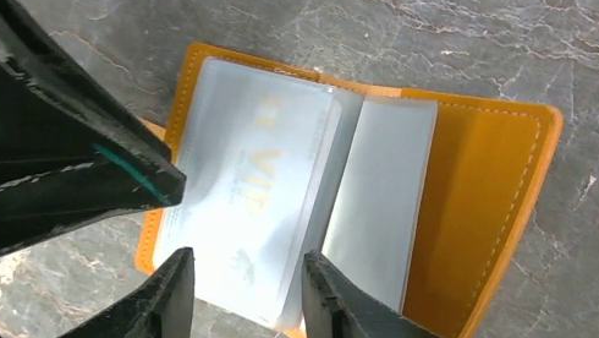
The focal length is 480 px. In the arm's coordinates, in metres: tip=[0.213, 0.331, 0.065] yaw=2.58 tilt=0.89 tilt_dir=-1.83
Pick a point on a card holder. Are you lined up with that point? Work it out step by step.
Card holder: at (493, 146)
Going straight down, the gripper lands at: (280, 245)
Gap right in the picture ≈ 0.074 m
Gap up in the picture ≈ 0.035 m
Picture right, in the arm's axes = (cos(yaw), sin(yaw)) = (cos(2.58), sin(2.58)) = (-0.846, 0.533)
Picture up, in the arm's axes = (-sin(yaw), cos(yaw)) = (-0.533, -0.846)
Move = gap right × picture right + gap up × picture up = 0.074 × (-0.846, 0.533) + 0.035 × (-0.533, -0.846) = (-0.081, 0.010) m
New position = tip + move = (0.213, 0.331) + (-0.081, 0.010) = (0.132, 0.341) m
Length of the move = √((-0.081)² + 0.010²) = 0.082 m
Lined up (within 0.02 m)? 0.082 ≥ 0.02, so no
